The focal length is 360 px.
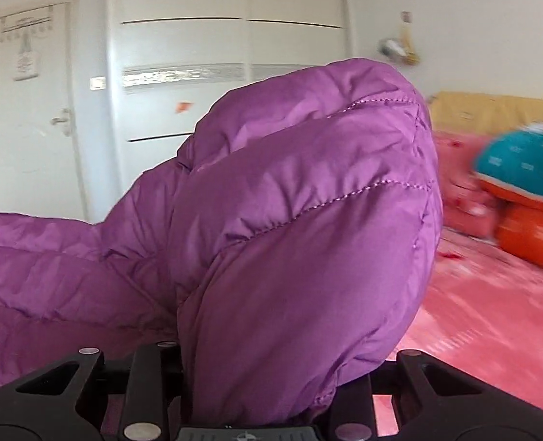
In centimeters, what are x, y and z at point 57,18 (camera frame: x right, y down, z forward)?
(-146.1, -145.0, 192.0)

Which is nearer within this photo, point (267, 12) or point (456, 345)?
point (456, 345)

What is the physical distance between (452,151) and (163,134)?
1561 mm

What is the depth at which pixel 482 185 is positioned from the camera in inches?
43.62

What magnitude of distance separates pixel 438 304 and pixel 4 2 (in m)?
3.03

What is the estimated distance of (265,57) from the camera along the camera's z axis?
2.17 m

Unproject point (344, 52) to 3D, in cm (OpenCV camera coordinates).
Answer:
(51.6, -120.1, 235.2)

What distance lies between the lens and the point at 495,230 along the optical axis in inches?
44.87

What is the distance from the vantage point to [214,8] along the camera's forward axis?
1980 millimetres

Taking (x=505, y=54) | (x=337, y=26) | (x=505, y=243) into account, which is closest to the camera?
(x=505, y=243)

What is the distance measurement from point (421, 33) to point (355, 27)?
24.69 inches

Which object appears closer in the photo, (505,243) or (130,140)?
(505,243)

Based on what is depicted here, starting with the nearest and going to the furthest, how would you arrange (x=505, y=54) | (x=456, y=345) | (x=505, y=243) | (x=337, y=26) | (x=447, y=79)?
(x=456, y=345)
(x=505, y=243)
(x=505, y=54)
(x=447, y=79)
(x=337, y=26)

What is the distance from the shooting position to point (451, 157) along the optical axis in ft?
4.39

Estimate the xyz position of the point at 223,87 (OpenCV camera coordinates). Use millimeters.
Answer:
(-285, -818, 2113)

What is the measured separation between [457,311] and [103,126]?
2338mm

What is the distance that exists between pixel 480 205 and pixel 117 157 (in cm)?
212.2

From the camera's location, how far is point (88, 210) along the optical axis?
234.4cm

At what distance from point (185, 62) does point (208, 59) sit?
143 millimetres

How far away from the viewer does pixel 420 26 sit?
1.81 m

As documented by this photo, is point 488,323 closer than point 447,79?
Yes

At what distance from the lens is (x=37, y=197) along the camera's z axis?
2.19 meters

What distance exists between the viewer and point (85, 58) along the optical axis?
2090 millimetres
